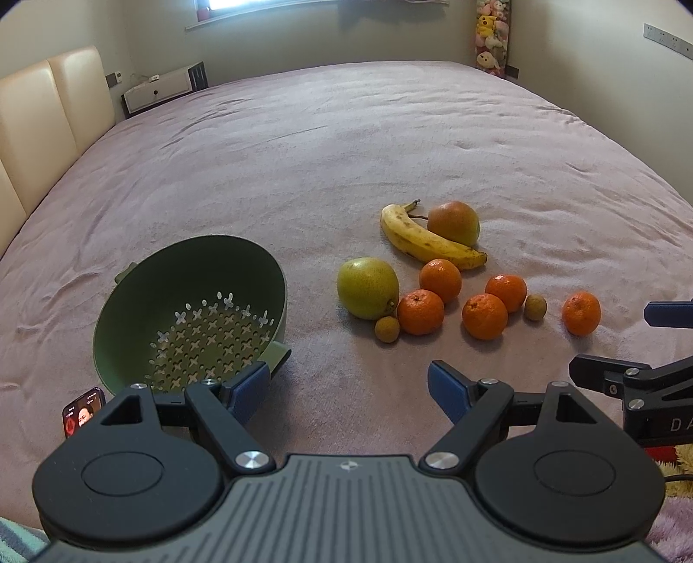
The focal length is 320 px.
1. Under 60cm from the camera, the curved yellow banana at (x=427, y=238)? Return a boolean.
true
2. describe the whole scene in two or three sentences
A large bed with a pinkish-mauve cover fills most of the view, with a cream padded headboard on the left and a window at the back. Various fruits are spread across the middle of the bed, with a dark green perforated basket to their left and a lit phone beside it. Black gripper parts fill the bottom of the frame, and another dark device pokes in from the right.
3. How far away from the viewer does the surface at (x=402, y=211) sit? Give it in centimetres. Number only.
40
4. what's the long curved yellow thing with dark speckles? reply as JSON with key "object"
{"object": "banana"}
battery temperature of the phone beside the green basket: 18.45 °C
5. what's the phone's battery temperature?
18.45 °C
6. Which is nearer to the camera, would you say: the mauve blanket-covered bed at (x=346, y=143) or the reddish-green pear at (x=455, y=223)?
reddish-green pear
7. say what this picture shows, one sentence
A black gripper is held over a bed with assorted fruit and a green basket laid out on its pinkish cover.
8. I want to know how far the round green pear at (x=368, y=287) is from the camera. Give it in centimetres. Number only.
30
